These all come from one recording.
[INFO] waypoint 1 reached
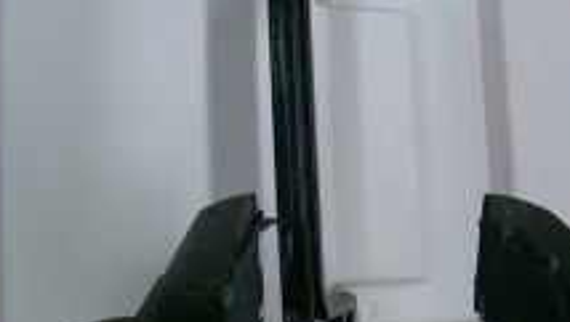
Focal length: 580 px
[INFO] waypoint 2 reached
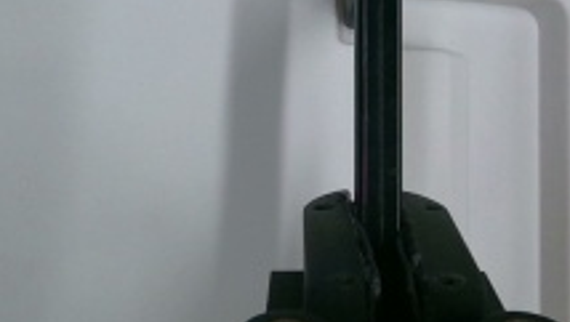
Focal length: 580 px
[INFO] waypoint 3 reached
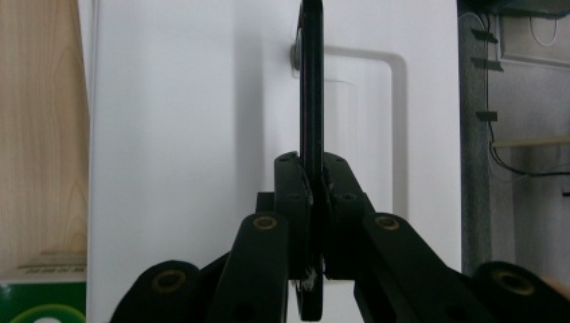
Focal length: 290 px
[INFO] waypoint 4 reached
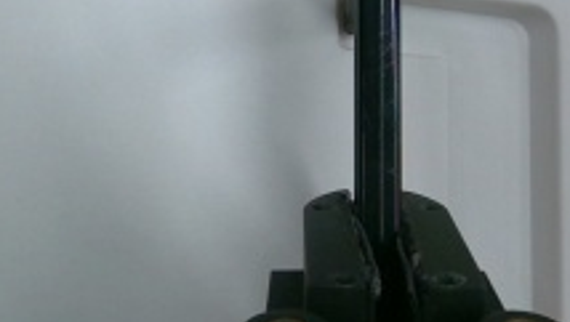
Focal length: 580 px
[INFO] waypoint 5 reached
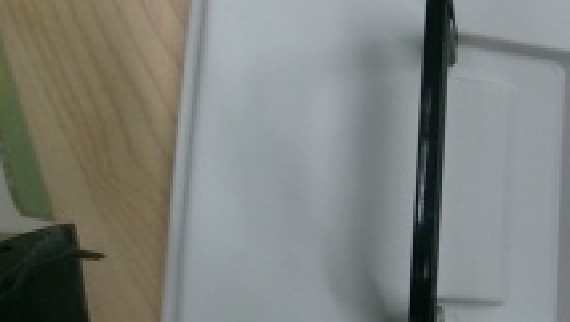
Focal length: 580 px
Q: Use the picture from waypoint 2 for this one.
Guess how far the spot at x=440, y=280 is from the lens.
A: 7.7 cm
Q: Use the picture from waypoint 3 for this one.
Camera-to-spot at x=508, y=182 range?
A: 134.9 cm
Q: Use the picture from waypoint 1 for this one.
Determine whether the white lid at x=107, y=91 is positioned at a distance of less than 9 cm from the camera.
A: No
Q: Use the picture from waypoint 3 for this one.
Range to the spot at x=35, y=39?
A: 26.2 cm
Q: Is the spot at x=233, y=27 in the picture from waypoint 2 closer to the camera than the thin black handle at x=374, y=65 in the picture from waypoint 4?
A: No
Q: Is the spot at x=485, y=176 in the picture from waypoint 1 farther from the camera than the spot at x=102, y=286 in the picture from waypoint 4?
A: Yes
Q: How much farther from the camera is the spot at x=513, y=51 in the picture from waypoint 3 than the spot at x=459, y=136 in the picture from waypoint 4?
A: 121.5 cm
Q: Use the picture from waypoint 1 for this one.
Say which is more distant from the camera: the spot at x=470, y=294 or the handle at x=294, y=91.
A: The spot at x=470, y=294
